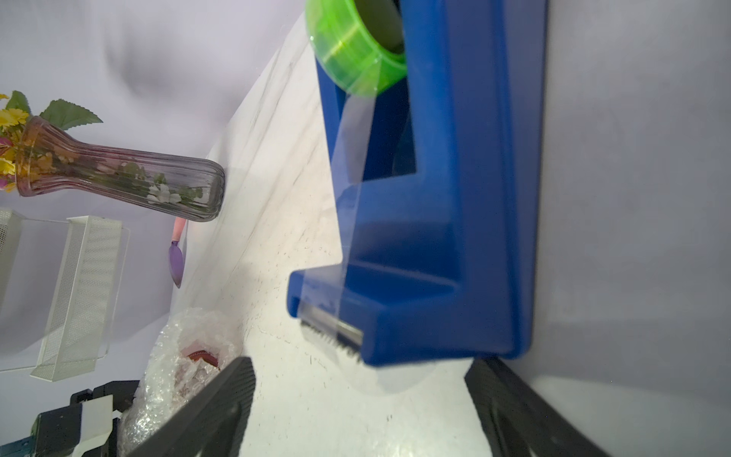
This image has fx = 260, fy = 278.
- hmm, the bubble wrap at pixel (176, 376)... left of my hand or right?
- left
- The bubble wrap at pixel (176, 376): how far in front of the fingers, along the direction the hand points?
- about 9.7 cm
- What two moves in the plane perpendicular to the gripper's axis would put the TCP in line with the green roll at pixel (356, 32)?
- 0.2 cm to the left / 10.1 cm up
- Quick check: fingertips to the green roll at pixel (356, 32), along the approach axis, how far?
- about 2.4 cm
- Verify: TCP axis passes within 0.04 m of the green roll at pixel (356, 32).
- no
